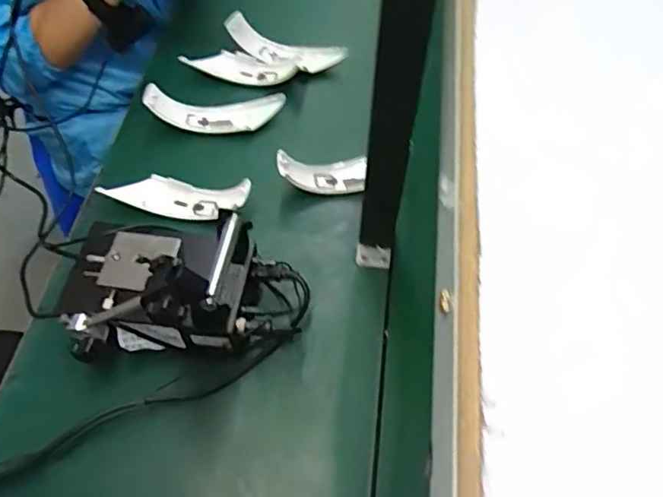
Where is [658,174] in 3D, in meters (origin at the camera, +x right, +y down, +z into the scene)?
(0.690, -0.156, 1.178)

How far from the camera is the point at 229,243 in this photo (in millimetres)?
584

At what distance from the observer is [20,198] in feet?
5.50

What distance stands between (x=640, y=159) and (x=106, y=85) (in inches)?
40.80

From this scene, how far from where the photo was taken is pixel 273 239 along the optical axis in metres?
0.74

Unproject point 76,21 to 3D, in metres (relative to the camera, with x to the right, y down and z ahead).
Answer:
(-0.351, -0.313, 0.826)

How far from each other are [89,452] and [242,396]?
153 mm

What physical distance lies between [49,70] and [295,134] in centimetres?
35.1

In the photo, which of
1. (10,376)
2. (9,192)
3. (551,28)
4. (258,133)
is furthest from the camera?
(9,192)

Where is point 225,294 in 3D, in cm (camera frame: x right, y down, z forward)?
(-10.6, 4.6, 59.3)

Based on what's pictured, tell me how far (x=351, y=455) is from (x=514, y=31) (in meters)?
0.88

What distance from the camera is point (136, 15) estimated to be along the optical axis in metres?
0.83

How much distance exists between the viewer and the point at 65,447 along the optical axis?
581 mm

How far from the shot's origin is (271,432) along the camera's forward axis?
598 millimetres

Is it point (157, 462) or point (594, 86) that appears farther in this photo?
point (594, 86)

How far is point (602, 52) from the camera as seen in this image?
3.811 ft

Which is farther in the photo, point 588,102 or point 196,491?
point 588,102

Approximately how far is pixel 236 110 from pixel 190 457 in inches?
18.24

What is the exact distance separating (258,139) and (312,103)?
0.11 metres

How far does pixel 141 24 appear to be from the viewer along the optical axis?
845 millimetres

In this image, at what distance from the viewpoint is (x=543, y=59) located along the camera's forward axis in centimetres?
112.8

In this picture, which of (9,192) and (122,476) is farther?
(9,192)

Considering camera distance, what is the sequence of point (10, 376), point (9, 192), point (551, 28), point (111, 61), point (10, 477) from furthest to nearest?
1. point (9, 192)
2. point (551, 28)
3. point (111, 61)
4. point (10, 376)
5. point (10, 477)
